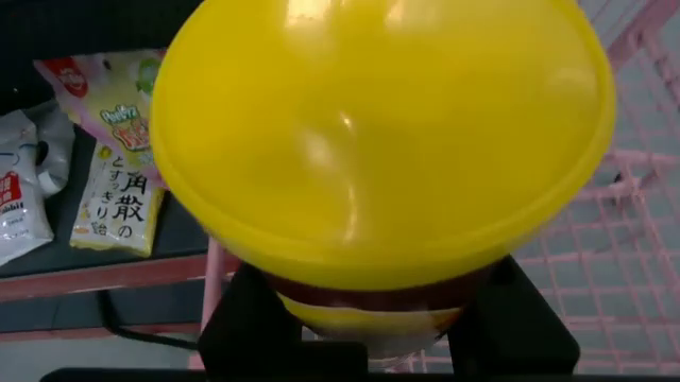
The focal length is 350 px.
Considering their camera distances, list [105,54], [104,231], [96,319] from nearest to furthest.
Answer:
1. [105,54]
2. [104,231]
3. [96,319]

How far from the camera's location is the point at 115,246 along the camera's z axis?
450mm

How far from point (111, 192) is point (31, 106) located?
271 millimetres

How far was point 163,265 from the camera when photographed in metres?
0.444

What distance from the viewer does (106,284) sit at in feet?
1.605

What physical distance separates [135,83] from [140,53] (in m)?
0.026

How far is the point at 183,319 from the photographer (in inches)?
33.77

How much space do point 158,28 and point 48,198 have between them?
42.1cm

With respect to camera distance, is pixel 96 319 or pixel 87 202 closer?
pixel 87 202

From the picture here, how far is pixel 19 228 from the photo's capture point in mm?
486

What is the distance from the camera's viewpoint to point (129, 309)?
90.2 centimetres

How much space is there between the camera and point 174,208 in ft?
1.501

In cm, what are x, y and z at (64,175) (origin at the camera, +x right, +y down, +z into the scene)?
(-40.9, -2.2, 52.4)

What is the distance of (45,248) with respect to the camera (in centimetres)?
49.3

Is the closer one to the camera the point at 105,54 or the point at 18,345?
the point at 105,54

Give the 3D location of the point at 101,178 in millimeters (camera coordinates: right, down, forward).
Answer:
(-319, -16, 472)

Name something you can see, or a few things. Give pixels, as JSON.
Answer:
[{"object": "lid", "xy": [384, 134]}]

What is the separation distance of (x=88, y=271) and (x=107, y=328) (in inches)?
21.51
